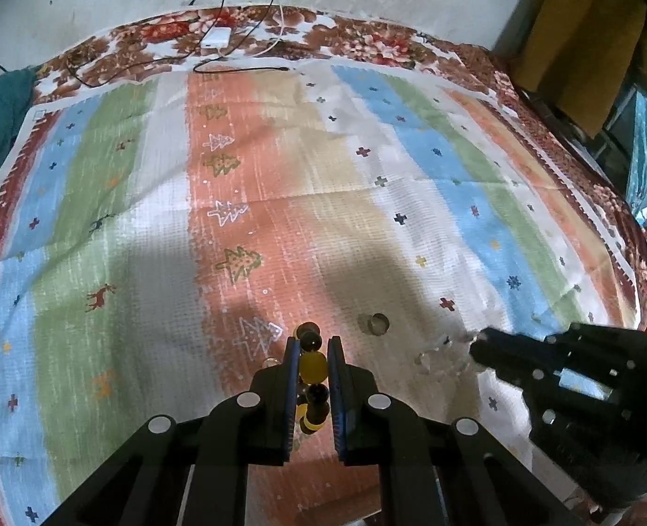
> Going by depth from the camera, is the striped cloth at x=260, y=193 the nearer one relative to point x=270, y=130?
Yes.
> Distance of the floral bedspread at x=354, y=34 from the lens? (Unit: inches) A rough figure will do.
~26 in.
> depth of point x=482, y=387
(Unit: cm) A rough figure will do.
~23 cm.
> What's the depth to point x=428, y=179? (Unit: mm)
~374 mm.
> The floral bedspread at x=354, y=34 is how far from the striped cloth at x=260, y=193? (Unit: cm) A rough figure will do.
~72 cm.
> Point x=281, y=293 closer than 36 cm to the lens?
Yes.
